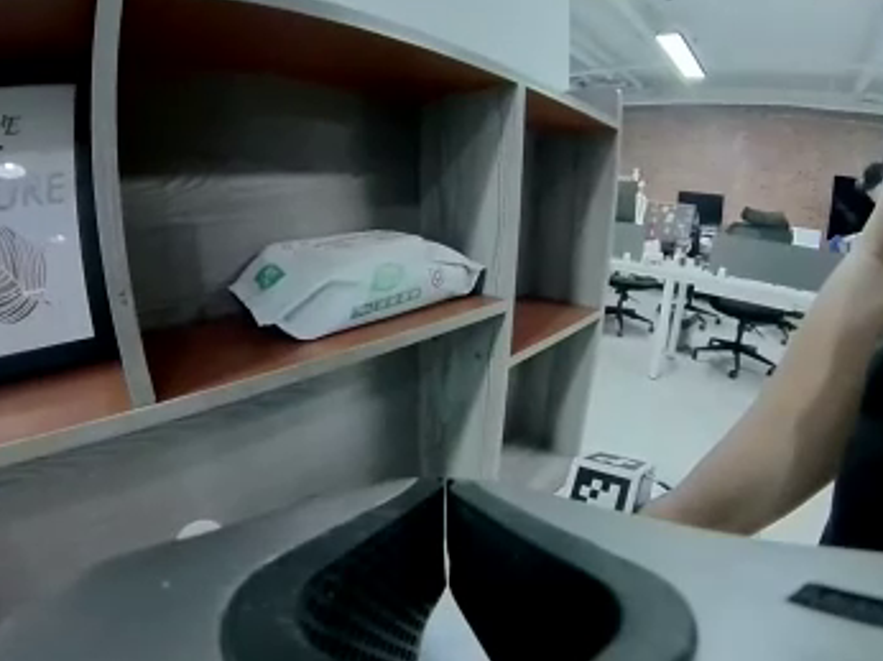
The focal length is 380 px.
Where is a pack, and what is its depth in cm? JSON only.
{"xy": [356, 279], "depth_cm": 27.0}
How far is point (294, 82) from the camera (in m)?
0.31
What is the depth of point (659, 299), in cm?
372.0
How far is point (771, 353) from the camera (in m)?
2.78
